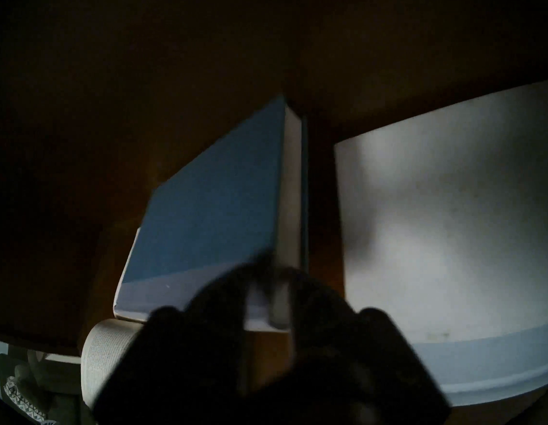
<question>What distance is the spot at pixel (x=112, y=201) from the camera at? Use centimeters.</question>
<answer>Looks like 37.9 cm.</answer>
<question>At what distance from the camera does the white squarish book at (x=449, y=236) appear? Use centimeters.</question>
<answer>Somewhere near 13.3 cm.</answer>
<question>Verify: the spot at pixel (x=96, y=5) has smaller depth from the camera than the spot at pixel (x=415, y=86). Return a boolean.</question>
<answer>True</answer>
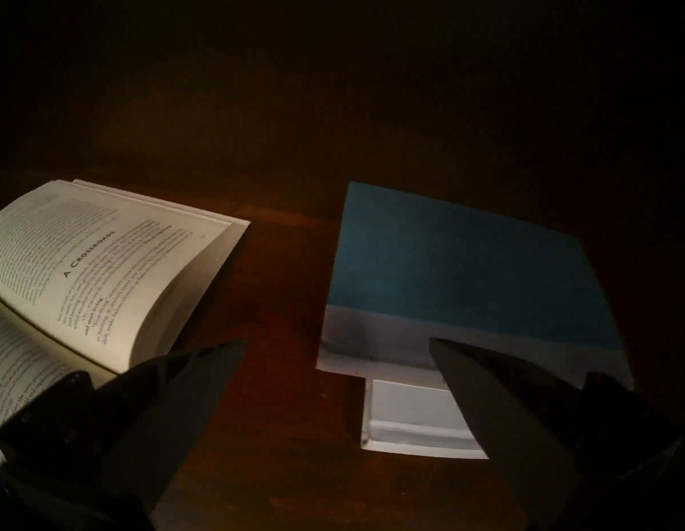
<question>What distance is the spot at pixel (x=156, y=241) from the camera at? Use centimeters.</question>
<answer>Looks like 19.5 cm.</answer>
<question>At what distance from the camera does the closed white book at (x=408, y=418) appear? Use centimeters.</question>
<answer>Somewhere near 16.1 cm.</answer>
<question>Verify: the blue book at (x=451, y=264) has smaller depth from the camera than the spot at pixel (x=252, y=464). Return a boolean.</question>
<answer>False</answer>
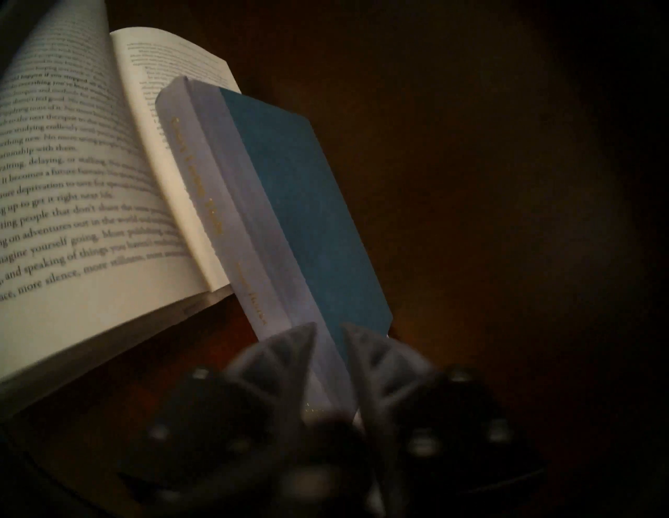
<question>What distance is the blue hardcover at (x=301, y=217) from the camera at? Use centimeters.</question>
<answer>Looks like 18.8 cm.</answer>
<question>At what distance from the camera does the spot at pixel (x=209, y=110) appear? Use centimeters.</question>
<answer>Somewhere near 14.3 cm.</answer>
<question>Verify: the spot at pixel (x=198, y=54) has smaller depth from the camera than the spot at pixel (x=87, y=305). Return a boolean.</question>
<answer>False</answer>
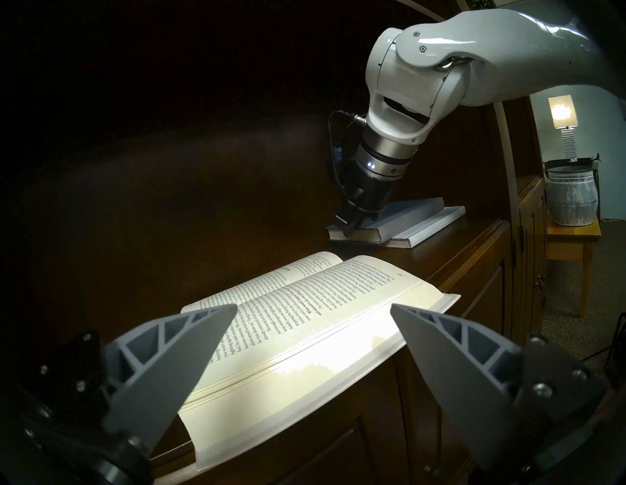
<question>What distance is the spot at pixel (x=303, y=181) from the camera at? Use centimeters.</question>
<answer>Looks like 52.1 cm.</answer>
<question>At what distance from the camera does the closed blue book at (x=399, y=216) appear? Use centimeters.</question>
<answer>Somewhere near 46.4 cm.</answer>
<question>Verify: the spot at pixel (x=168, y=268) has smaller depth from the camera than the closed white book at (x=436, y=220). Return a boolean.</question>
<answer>True</answer>
